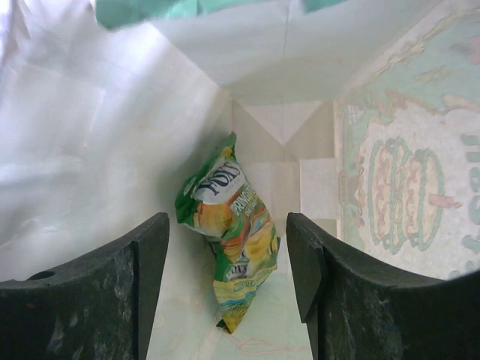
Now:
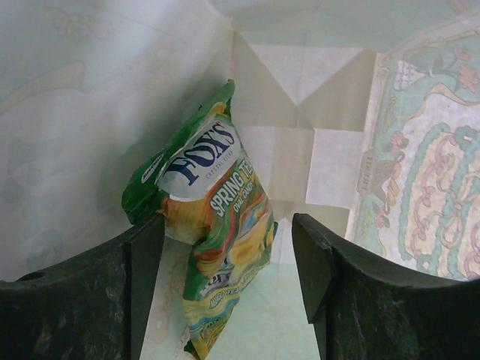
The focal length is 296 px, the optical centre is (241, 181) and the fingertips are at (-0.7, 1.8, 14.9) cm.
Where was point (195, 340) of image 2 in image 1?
[225, 316]
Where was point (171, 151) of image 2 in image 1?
[199, 177]
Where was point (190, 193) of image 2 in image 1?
[215, 200]
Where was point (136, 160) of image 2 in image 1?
[177, 182]
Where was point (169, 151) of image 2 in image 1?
[200, 177]
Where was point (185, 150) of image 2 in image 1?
[208, 177]
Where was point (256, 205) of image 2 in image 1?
[260, 215]
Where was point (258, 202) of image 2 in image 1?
[262, 213]
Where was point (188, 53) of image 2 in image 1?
[202, 113]
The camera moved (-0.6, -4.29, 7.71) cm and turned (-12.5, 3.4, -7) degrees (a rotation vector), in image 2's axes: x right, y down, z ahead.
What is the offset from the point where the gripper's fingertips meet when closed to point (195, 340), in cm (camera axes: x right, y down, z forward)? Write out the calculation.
Match in image 1: (225, 316)
Lens distortion: small
With the camera's turn undone = (225, 316) rotated by (12.5, -3.4, 7) degrees = (197, 241)
Shift in y = 241 − 340 = -99 px
Pixels from centre = 241 − 181 = 60 px
Depth = (focal length × move down − pixels from centre × move ahead) ÷ shift = (296 × (-4.29) − 60 × 7.71) ÷ (-99) = (-1269.84 − 462.6) ÷ (-99) = -1732.44 ÷ (-99) = 17.5 cm
Right of the camera = (x − centre x) × depth ÷ focal length = (195 − 241) × 17.5 ÷ 296 = -2.7 cm
Down from the camera = (y − centre y) × depth ÷ focal length = (340 − 181) × 17.5 ÷ 296 = 9.4 cm
From the fingertips = (right, down, depth) − fingertips = (-2.7, 9.4, 17.5) − (-0.7, 1.8, 14.9) = (-2.0, 7.6, 2.6) cm
Between the fingers? no
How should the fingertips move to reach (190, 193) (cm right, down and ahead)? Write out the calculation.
Match in image 1: (215, 200)
Lens distortion: small
With the camera's turn undone = (215, 200) rotated by (12.5, -3.4, 7) degrees = (199, 131)
Shift in y = 131 − 193 = -62 px
Pixels from centre = 131 − 181 = -50 px
Depth = (focal length × move down − pixels from centre × move ahead) ÷ shift = (296 × (-4.29) − (-50) × 7.71) ÷ (-62) = (-1269.84 − (-385.5)) ÷ (-62) = -884.34 ÷ (-62) = 14.3 cm
Right of the camera = (x − centre x) × depth ÷ focal length = (190 − 241) × 14.3 ÷ 296 = -2.5 cm
Down from the camera = (y − centre y) × depth ÷ focal length = (193 − 181) × 14.3 ÷ 296 = 0.6 cm
From the fingertips = (right, down, depth) − fingertips = (-2.5, 0.6, 14.3) − (-0.7, 1.8, 14.9) = (-1.8, -1.2, -0.6) cm
Between the fingers? maybe
